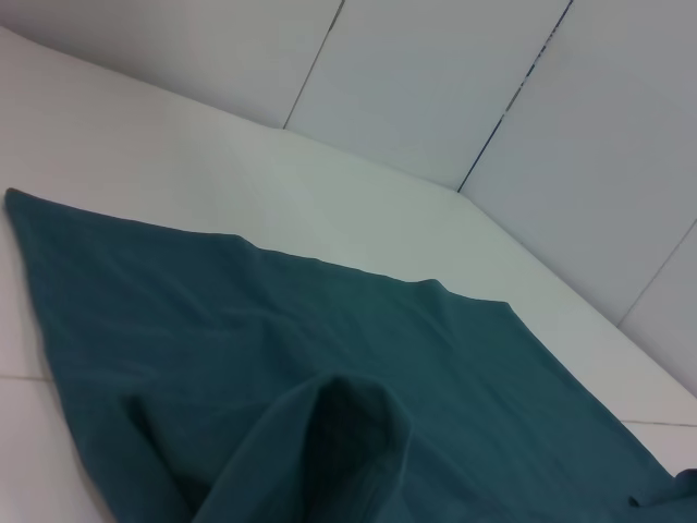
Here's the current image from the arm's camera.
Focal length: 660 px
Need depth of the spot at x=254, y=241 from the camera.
Approx. 58.4 centimeters.
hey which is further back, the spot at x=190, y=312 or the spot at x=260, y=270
The spot at x=260, y=270.
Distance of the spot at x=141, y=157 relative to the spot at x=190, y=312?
Approx. 24.8 centimeters.
